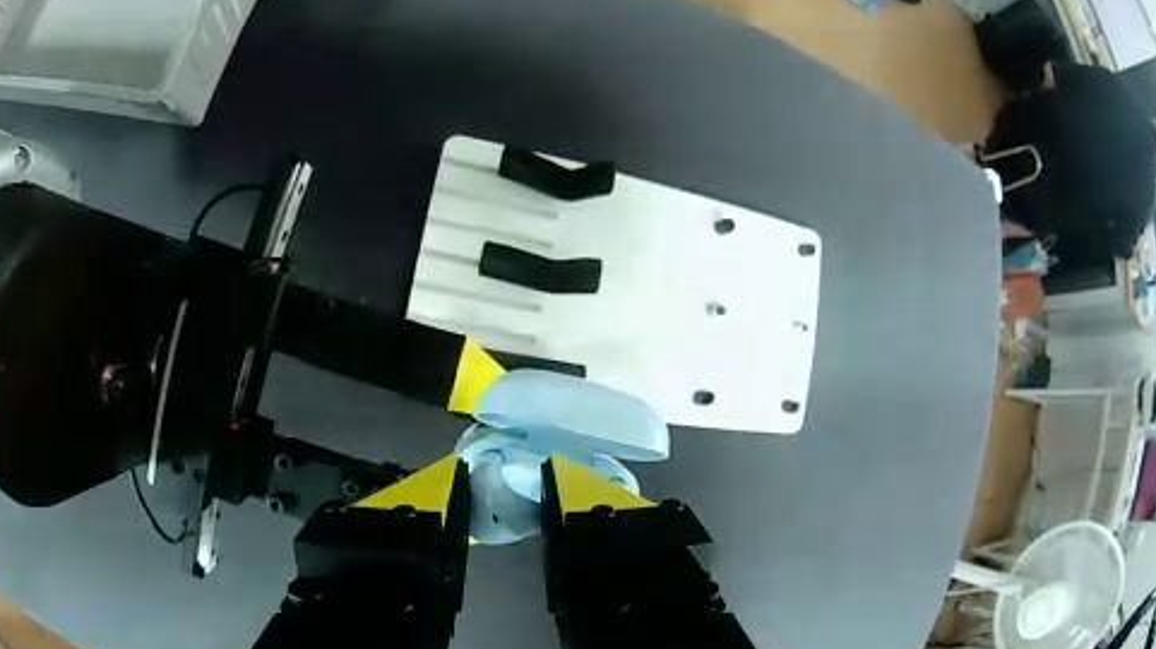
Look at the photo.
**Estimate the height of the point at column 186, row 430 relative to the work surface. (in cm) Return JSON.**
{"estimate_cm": 18.0}

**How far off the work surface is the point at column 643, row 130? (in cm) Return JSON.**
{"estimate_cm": 0.0}

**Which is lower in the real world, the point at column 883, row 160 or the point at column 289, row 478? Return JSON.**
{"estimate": "point at column 883, row 160"}

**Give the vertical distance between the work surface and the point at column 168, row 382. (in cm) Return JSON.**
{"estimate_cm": 18.2}

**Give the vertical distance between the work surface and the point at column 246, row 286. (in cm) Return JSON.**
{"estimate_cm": 17.9}

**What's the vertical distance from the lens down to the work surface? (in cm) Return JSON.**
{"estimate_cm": 31.2}

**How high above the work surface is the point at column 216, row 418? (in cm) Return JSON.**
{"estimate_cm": 17.8}

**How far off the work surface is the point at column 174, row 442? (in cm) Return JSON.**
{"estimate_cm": 18.1}

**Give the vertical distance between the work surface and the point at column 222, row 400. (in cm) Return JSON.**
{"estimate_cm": 17.8}

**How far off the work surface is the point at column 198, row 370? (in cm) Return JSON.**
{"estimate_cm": 17.9}

